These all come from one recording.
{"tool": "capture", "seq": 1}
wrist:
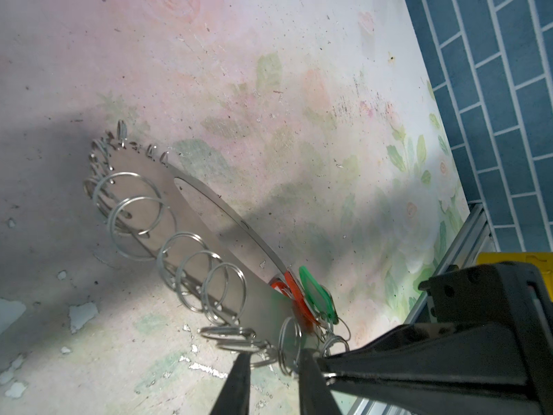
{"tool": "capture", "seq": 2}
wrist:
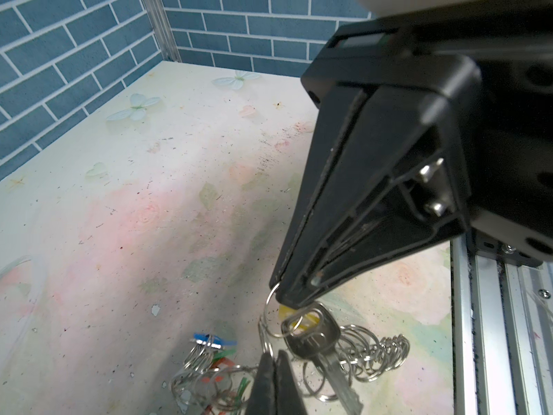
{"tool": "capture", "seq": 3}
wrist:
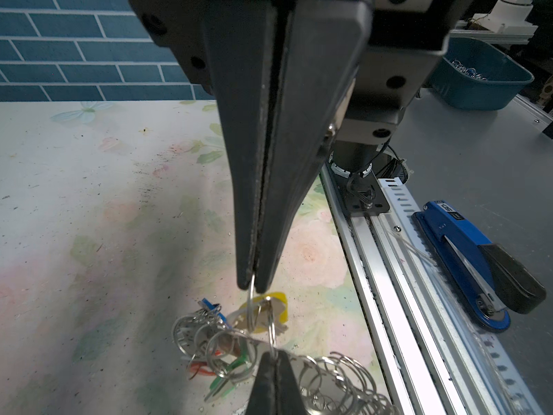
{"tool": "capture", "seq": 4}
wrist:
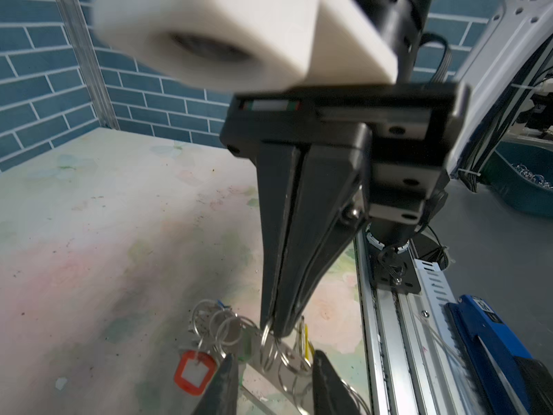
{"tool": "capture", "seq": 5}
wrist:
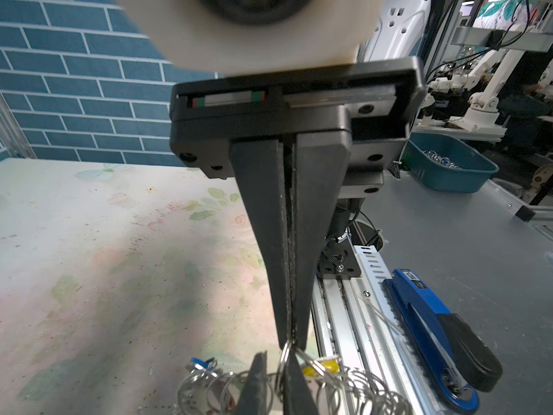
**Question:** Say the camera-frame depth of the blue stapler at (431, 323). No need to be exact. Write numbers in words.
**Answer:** Two hundred fifty-eight millimetres

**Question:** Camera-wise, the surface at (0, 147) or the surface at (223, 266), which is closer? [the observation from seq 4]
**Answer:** The surface at (223, 266)

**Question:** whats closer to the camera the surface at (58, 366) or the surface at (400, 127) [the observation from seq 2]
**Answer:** The surface at (400, 127)

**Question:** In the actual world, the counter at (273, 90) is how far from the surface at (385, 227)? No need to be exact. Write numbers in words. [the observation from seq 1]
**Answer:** Two hundred nineteen millimetres

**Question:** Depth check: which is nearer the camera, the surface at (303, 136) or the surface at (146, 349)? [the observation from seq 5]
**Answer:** The surface at (303, 136)

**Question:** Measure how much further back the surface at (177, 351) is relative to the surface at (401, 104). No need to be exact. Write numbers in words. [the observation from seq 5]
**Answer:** One hundred sixty-eight millimetres

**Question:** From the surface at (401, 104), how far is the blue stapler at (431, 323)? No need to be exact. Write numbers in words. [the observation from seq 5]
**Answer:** Two hundred seventy-one millimetres

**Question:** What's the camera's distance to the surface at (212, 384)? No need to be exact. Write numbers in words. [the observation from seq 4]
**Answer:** Seventy-two millimetres

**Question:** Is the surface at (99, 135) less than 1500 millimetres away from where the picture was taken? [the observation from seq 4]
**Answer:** Yes

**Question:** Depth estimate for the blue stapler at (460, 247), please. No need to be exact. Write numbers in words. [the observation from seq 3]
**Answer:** Two hundred seventy-eight millimetres

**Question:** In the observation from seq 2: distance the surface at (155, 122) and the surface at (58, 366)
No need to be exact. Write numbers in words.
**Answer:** Four hundred ten millimetres

